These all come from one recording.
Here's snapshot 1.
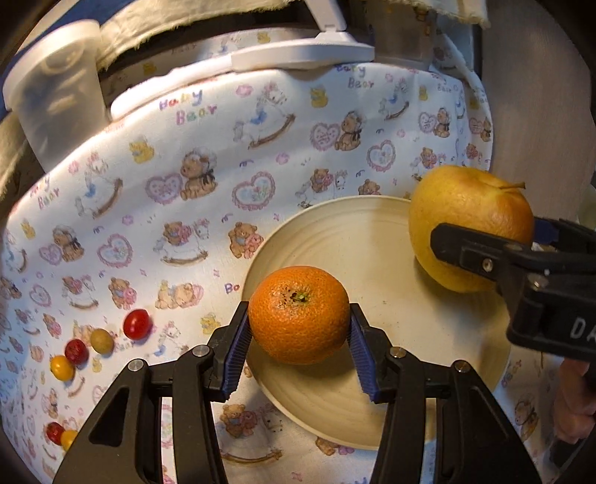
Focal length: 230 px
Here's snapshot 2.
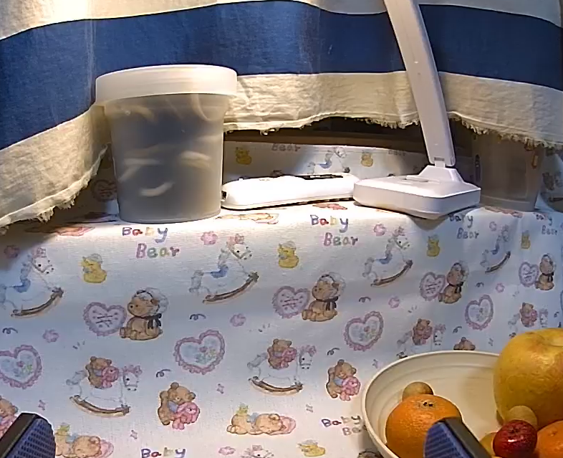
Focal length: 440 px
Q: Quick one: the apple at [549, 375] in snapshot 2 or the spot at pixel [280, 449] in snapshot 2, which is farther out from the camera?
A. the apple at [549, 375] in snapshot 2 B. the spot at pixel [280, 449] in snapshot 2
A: B
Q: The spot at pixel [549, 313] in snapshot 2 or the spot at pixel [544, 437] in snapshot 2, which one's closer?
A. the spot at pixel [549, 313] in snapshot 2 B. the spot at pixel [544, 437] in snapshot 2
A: B
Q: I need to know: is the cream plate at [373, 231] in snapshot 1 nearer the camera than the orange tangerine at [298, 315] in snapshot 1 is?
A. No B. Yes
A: A
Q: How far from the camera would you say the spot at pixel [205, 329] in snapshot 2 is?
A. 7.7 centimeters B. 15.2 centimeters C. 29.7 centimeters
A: C
